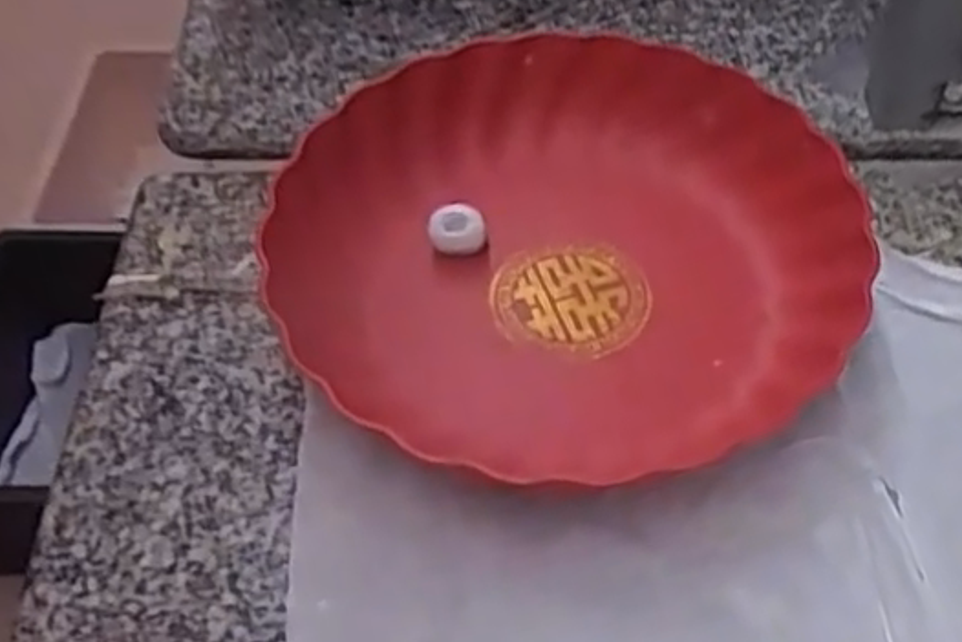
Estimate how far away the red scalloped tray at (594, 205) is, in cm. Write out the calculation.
Opposite edges: (259, 260), (878, 260)
Physical size: about 26.9 cm
Apparent size = 878 - 259 = 619 px
Focal length: about 1050 px
Distance from the camera = focal length * physical size / apparent size = 1050 * 26.9 / 619 = 45.6 cm
